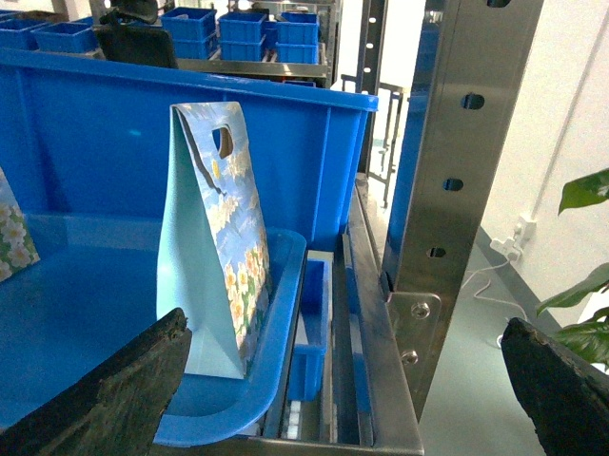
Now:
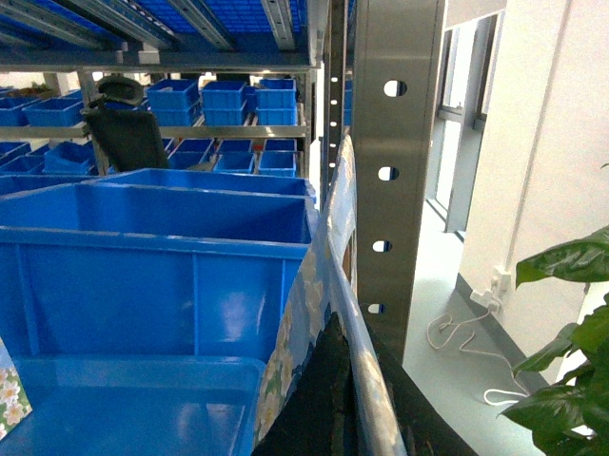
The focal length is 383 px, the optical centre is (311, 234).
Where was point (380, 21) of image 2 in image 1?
out of view
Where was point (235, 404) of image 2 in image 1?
hidden
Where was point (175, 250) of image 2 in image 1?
[202, 88]
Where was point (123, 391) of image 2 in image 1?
[138, 253]
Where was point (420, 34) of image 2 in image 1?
out of view
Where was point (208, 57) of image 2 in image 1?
out of view
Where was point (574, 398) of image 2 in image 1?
[605, 333]
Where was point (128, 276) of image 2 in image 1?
[147, 121]
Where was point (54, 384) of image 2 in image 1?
[64, 242]
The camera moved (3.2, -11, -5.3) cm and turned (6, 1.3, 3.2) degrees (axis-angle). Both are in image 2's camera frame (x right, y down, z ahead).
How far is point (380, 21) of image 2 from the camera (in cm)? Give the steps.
Match in image 1: out of view, so can't triangulate
Estimated depth: about 20.1 cm
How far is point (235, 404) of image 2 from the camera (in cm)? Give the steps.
Match in image 1: hidden, so can't triangulate
Estimated depth: about 41.9 cm
